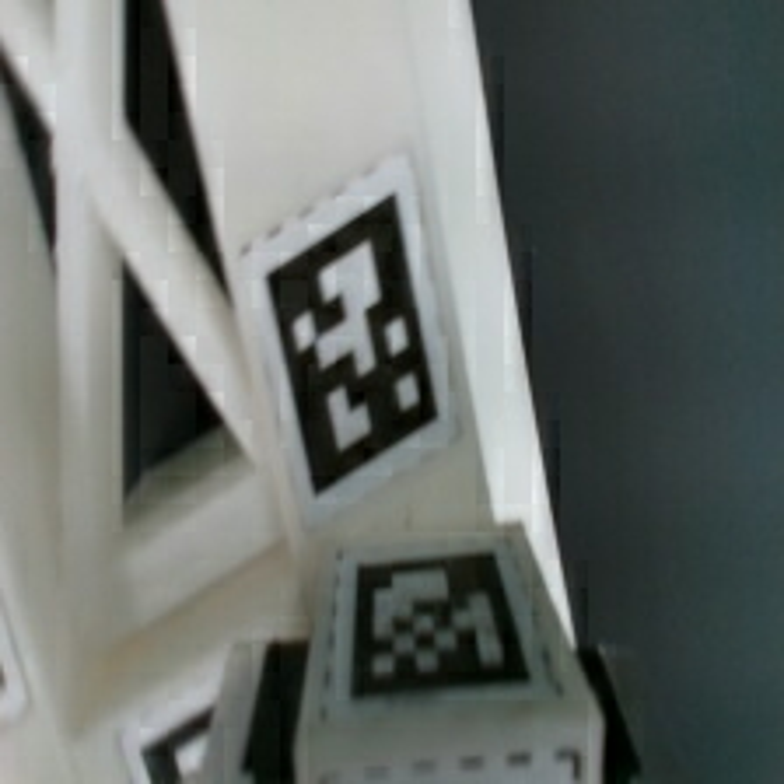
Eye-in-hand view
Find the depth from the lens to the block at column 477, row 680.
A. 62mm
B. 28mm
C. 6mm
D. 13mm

A.

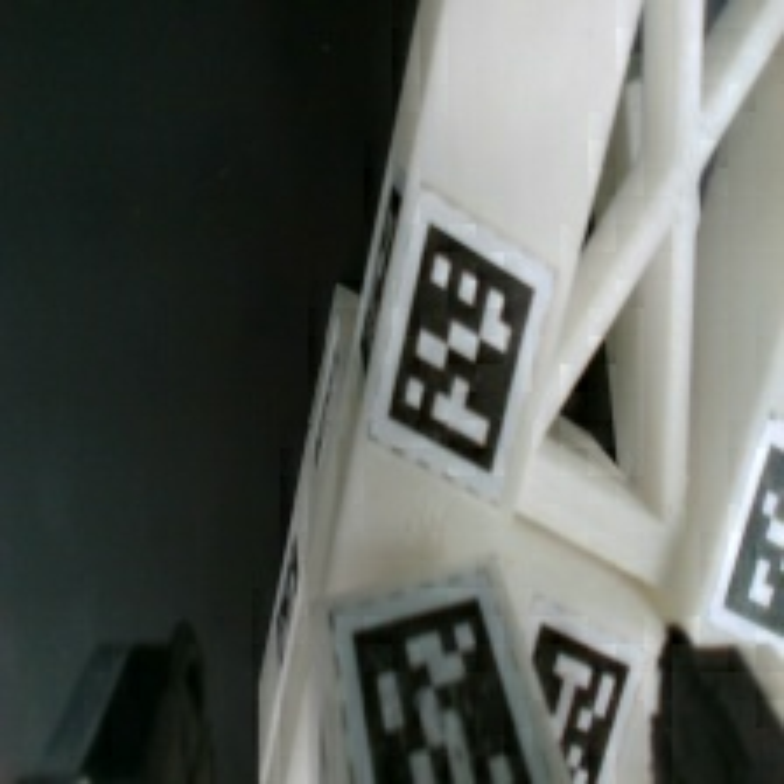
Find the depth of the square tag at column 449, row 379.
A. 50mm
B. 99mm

B.

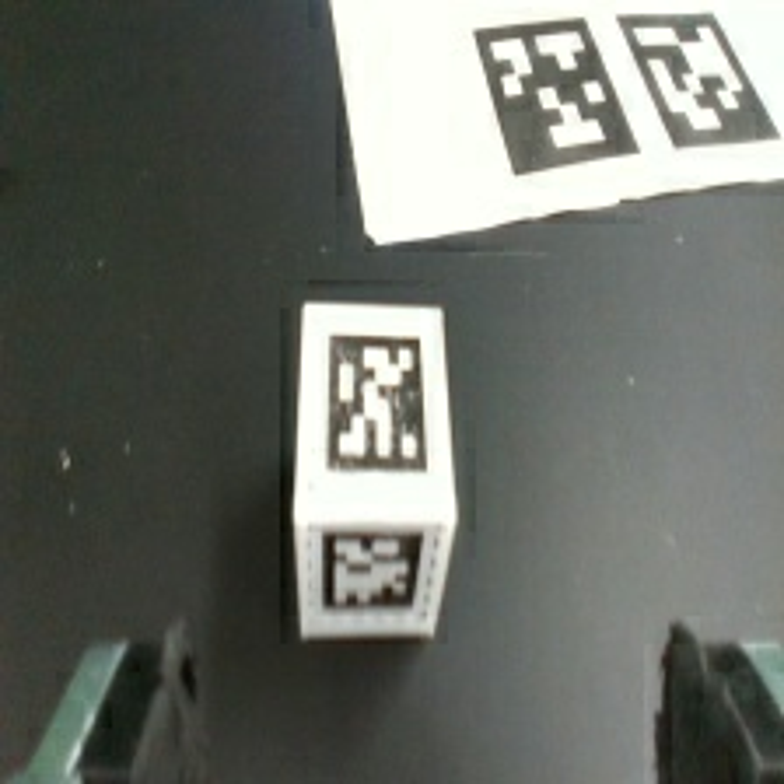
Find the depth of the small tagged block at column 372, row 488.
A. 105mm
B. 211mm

A.

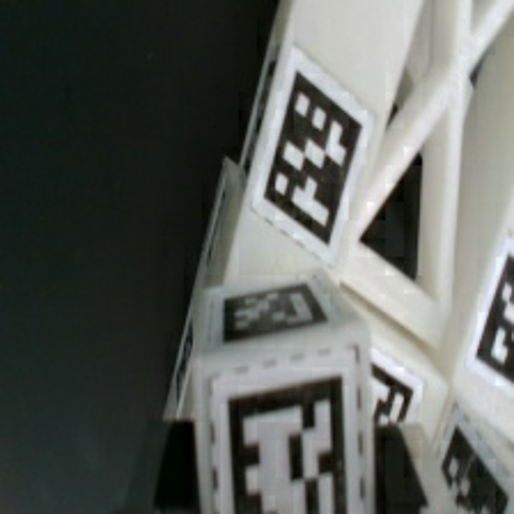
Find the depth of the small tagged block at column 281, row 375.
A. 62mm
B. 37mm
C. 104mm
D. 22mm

A.

